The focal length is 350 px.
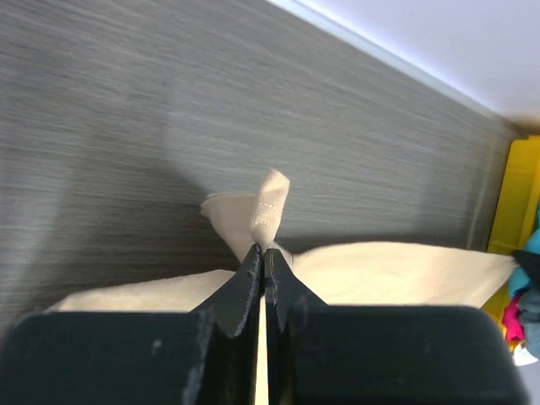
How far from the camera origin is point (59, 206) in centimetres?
24.9

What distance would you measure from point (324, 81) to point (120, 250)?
246 millimetres

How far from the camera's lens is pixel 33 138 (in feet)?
0.764

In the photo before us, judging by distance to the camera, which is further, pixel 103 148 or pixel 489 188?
pixel 489 188

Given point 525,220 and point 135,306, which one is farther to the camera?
point 525,220

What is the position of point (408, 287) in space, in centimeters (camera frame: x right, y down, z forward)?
(18.5, 11.3, 45.9)

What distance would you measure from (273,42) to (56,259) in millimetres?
251

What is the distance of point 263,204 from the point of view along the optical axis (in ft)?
0.493

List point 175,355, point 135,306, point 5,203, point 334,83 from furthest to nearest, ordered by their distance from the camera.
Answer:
point 334,83 → point 135,306 → point 5,203 → point 175,355

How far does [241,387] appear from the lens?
6.1 centimetres

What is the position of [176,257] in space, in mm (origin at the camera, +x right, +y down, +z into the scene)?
(-81, 48, 303)

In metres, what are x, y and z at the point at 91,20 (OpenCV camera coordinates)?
(-0.122, -0.124, 0.237)

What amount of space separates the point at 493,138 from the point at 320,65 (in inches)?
14.16

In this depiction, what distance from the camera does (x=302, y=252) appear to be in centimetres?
37.7

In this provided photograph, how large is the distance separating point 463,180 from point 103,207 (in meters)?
0.487

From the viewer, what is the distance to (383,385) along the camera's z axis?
0.097ft

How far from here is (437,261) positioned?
0.471m

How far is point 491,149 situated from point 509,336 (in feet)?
1.018

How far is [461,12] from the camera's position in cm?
28.3

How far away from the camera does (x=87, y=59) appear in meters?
0.241

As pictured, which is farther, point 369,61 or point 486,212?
point 486,212

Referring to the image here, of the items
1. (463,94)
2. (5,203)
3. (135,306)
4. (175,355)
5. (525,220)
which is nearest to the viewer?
(175,355)

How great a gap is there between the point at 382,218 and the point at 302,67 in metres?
0.211
